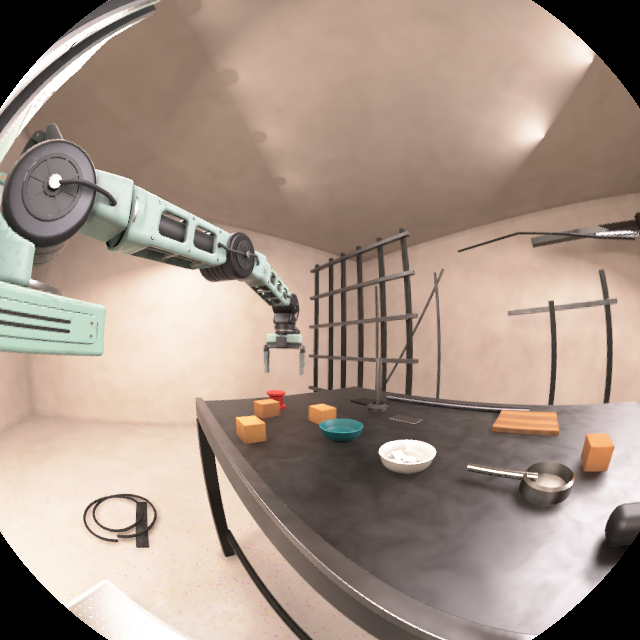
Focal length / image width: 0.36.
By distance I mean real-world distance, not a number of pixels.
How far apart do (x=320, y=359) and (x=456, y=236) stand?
8.936 ft

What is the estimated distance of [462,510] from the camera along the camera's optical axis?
0.181 m

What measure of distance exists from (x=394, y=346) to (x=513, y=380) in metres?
1.900

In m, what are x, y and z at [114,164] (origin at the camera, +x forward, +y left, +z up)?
(1.183, 1.918, 1.451)

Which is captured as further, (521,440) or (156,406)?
(156,406)

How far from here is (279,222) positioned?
9.078 feet

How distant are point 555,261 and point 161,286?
457.8cm

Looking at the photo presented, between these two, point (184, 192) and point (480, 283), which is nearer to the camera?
point (184, 192)

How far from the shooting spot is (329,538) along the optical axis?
0.564 feet

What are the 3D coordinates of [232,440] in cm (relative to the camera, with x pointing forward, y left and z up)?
(43.8, 19.3, -26.6)

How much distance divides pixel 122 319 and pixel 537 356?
4.671 meters

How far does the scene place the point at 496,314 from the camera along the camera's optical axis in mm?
2255

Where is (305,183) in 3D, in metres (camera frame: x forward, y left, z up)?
(1.995, 0.142, 1.338)

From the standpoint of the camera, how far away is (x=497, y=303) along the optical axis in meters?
2.249

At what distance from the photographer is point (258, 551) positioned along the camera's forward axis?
0.660 meters

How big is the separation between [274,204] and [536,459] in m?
2.780

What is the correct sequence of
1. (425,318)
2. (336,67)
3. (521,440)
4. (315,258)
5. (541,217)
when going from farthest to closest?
1. (315,258)
2. (425,318)
3. (541,217)
4. (336,67)
5. (521,440)

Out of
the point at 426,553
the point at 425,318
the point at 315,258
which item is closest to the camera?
the point at 426,553

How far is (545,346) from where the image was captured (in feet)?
5.593

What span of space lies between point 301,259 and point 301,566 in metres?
3.510

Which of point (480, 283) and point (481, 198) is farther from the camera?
point (480, 283)

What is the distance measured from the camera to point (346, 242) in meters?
3.361

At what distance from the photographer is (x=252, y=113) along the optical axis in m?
1.111
